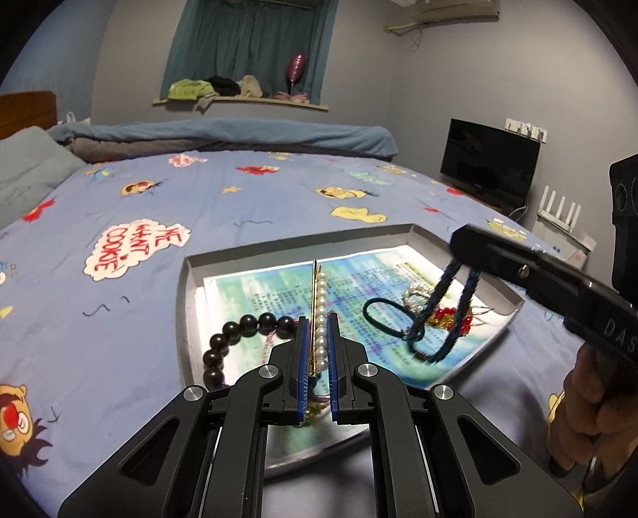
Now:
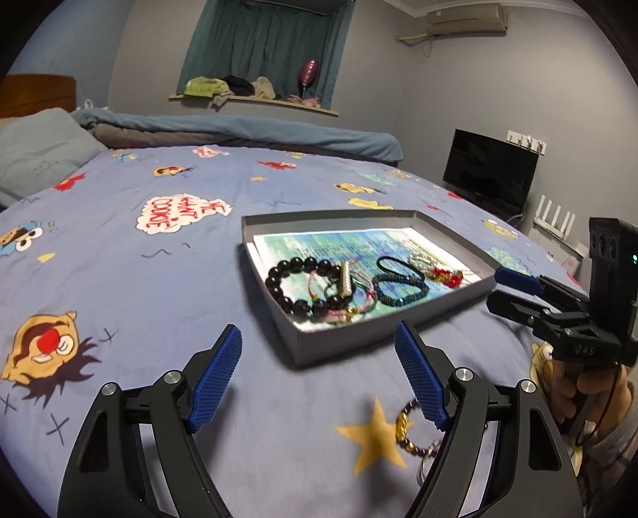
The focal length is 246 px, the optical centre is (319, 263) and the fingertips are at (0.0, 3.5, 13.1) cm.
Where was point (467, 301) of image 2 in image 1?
[479, 358]
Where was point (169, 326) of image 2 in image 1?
[103, 413]
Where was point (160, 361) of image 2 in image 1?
[96, 456]
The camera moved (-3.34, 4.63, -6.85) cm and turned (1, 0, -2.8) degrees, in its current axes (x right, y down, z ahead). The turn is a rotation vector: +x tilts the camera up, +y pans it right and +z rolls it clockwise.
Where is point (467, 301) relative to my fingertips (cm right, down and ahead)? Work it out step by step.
In image 1: (479, 358)
Lens distortion: too large to triangulate
Depth: about 23.0 cm
Right of the camera: about 16.0 cm
Down from the camera: about 4.1 cm
From the fingertips = (right, down, depth) - fingertips = (16.0, 4.1, 23.0) - (0.0, 3.5, 13.1) = (16.0, 0.6, 9.9) cm
Would closing now pinch that exact spot? no
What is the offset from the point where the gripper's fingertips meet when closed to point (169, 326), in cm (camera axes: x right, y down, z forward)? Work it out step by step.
In image 1: (103, 413)
Lens distortion: too large to triangulate
Depth: about 15.5 cm
Right of the camera: about -11.2 cm
Down from the camera: about 4.7 cm
From the fingertips = (right, down, depth) - fingertips = (-11.2, 4.7, 15.5) - (0.0, 3.5, 13.1) = (-11.2, 1.2, 2.4) cm
Would closing now pinch that exact spot? no
